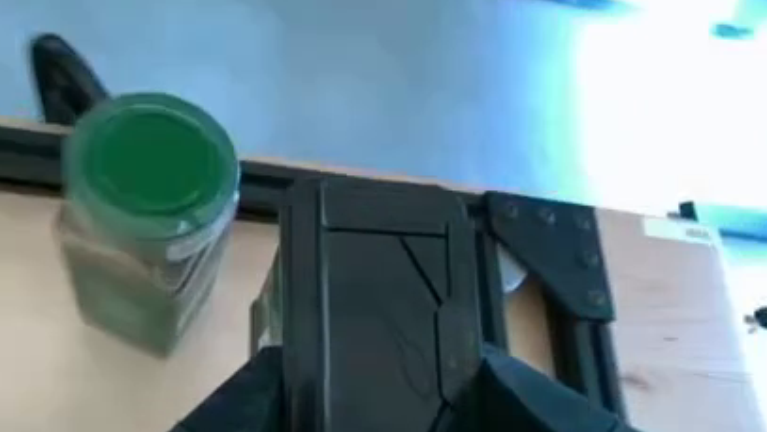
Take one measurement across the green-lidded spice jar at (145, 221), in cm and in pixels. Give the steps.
Physical size ≈ 4.6 cm
Endpoints: (62, 214), (227, 229)
Size in the image = √((227 − 62)² + (229 − 214)²) = 166 px
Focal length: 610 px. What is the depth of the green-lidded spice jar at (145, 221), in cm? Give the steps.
Depth = focal length × physical size ÷ size in the image = 610 × 4.6 ÷ 166 = 16.9 cm
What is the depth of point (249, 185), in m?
0.29
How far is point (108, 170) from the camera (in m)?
0.16
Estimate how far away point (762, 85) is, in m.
1.95
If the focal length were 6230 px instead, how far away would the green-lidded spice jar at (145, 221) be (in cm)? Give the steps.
Depth = focal length × physical size ÷ size in the image = 6230 × 4.6 ÷ 166 = 172.6 cm
